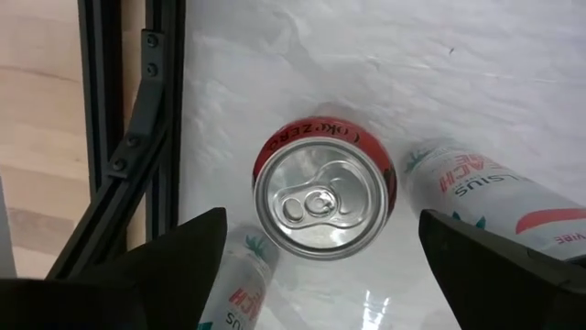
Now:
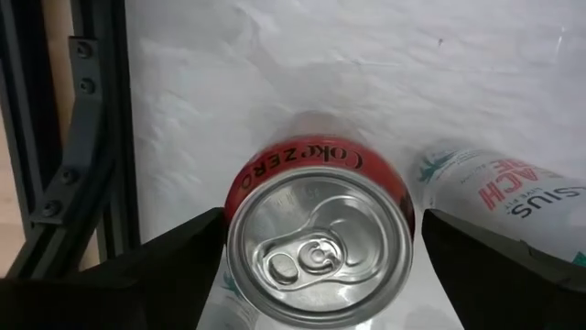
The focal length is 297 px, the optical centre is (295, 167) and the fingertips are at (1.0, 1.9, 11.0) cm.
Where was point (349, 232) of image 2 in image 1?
[343, 188]
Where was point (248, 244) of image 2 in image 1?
[268, 193]
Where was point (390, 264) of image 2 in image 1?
[372, 216]
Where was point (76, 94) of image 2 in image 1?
[142, 76]
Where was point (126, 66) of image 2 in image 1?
[182, 55]
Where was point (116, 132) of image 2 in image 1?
[170, 109]
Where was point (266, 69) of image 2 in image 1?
[299, 65]
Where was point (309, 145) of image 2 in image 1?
[321, 123]
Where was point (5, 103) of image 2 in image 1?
[86, 79]
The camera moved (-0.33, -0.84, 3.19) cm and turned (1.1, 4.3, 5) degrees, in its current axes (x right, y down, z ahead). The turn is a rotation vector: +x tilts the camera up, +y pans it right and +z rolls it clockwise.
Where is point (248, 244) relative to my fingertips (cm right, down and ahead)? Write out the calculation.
Match in image 1: (268, 193)
Lens distortion: small
Corrected for the turn = (268, 193) rotated by (-1.1, -4.3, -5) degrees = (248, 202)
Parallax in y = 202 - 244 = -42 px
Pixels from centre = 202 - 167 = 35 px
Depth = (focal length * move down - pixels from centre * move ahead) / parallax = (297 * (-0.84) - 35 * 3.19) / (-42) = (-249.48 - 111.65) / (-42) = -361.13 / (-42) = 8.6 cm
Right of the camera = (x - centre x) * depth / focal length = (248 - 295) * 8.6 / 297 = -1.4 cm
Down from the camera = (y - centre y) * depth / focal length = (244 - 167) * 8.6 / 297 = 2.2 cm
From the fingertips = (right, down, depth) - fingertips = (-1.4, 2.2, 8.6) - (1.0, 1.9, 11.0) = (-2.4, 0.3, -2.4) cm
Between the fingers? maybe
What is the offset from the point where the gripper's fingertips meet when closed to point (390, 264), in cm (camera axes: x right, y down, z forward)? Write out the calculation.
Match in image 1: (372, 216)
Lens distortion: small
Corrected for the turn = (372, 216) rotated by (-1.1, -4.3, -5) degrees = (353, 215)
Parallax in y = 215 - 264 = -49 px
Pixels from centre = 215 - 167 = 48 px
Depth = (focal length * move down - pixels from centre * move ahead) / parallax = (297 * (-0.84) - 48 * 3.19) / (-49) = (-249.48 - 153.12) / (-49) = -402.6 / (-49) = 8.2 cm
Right of the camera = (x - centre x) * depth / focal length = (390 - 295) * 8.2 / 297 = 2.6 cm
Down from the camera = (y - centre y) * depth / focal length = (264 - 167) * 8.2 / 297 = 2.7 cm
From the fingertips = (right, down, depth) - fingertips = (2.6, 2.7, 8.2) - (1.0, 1.9, 11.0) = (1.6, 0.8, -2.8) cm
Between the fingers? maybe
